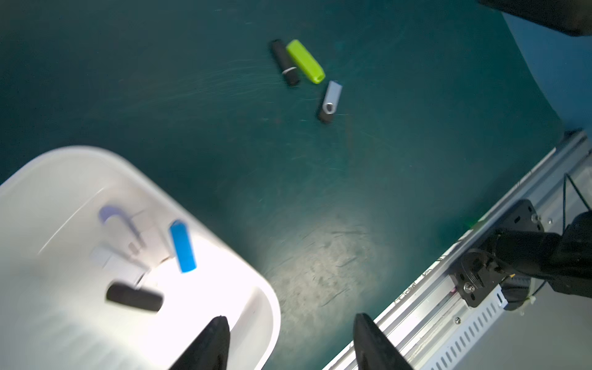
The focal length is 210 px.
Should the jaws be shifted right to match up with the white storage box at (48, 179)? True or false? False
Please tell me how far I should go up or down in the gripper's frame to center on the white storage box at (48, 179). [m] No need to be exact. Up by 0.02m
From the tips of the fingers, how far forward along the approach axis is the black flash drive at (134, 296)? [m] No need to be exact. Around 0.09m
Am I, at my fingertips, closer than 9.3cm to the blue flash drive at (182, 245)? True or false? False
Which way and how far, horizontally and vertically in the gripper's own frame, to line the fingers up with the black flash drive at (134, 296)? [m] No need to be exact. Left by 0.17m; down by 0.10m
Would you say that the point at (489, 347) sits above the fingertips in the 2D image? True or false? False
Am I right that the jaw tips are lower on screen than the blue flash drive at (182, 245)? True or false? True
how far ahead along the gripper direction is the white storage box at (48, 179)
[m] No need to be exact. Around 0.09m
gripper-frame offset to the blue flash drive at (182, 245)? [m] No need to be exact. Left by 0.12m; down by 0.06m; forward by 0.12m
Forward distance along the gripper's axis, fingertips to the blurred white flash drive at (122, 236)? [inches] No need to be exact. Around 5in
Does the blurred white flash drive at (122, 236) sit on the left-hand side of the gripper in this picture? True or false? True
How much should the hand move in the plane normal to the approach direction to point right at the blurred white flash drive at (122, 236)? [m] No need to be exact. Left by 0.18m; down by 0.05m
